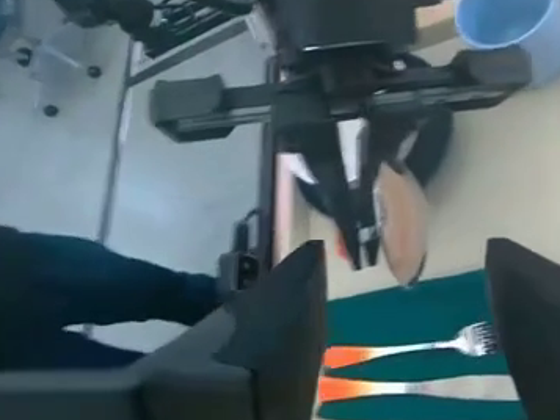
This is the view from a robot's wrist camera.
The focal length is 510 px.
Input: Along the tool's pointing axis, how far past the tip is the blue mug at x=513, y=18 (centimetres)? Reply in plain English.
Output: In the pointing direction, the distance still to close between the jaws and the blue mug at x=513, y=18 is 41.3cm.
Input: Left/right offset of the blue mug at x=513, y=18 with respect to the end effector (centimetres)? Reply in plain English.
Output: Laterally, the blue mug at x=513, y=18 lies away from the gripper tips by 14.3cm to the right.
